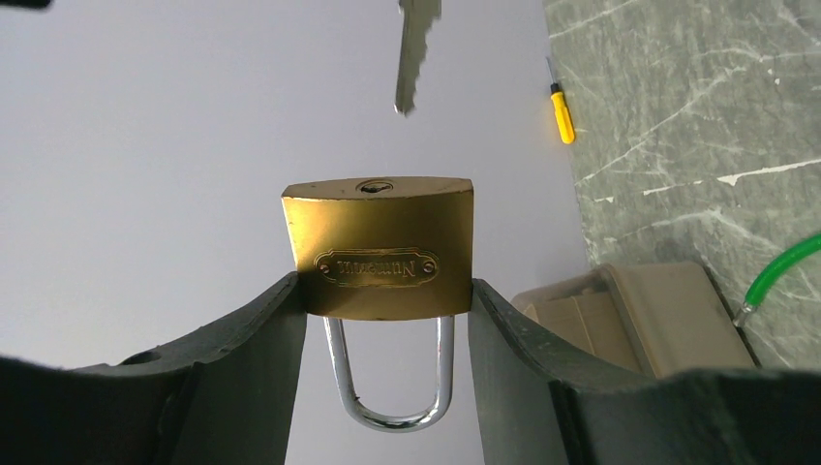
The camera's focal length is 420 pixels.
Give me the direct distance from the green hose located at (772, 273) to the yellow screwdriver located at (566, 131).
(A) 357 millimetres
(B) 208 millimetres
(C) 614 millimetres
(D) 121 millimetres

A

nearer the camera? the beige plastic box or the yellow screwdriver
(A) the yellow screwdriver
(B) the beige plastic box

B

